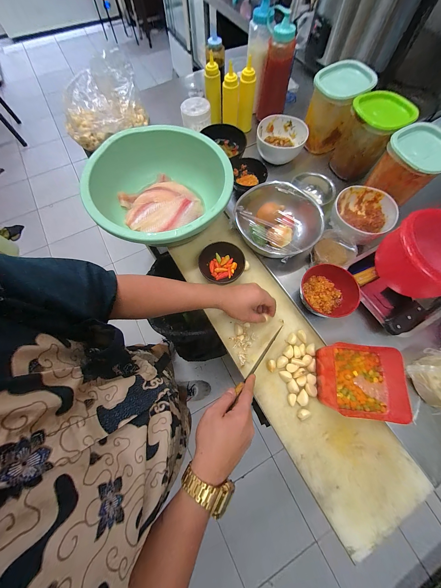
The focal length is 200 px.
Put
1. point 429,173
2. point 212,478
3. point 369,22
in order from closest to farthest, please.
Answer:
1. point 212,478
2. point 429,173
3. point 369,22

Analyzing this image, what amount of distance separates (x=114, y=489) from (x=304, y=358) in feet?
1.271

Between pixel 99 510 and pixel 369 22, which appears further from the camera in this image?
pixel 369 22

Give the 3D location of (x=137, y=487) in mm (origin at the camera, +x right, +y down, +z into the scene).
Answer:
(-96, 224, 236)

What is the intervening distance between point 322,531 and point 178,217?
1551 mm

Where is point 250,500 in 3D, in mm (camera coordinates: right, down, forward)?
(166, 1143, 1132)

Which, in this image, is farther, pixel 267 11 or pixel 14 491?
pixel 267 11

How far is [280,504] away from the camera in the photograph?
1.091 meters

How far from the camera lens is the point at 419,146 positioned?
46.4cm

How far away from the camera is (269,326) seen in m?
0.489

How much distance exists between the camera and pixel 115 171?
624 mm

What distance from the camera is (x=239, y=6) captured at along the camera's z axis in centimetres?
113.2

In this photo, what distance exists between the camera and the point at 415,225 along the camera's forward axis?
414 millimetres

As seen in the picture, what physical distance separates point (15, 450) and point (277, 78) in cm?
94.6

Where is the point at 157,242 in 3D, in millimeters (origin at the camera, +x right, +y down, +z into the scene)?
(-133, -109, 430)

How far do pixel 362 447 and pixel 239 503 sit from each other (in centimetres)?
114.8

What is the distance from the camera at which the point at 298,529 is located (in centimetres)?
101.8

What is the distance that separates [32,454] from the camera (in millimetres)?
168

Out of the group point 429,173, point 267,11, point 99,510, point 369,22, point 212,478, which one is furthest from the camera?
point 369,22

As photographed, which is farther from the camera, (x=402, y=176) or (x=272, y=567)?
(x=272, y=567)

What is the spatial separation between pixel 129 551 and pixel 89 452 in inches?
3.84

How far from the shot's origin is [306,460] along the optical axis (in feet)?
1.301

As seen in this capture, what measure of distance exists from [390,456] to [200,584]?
4.379 ft
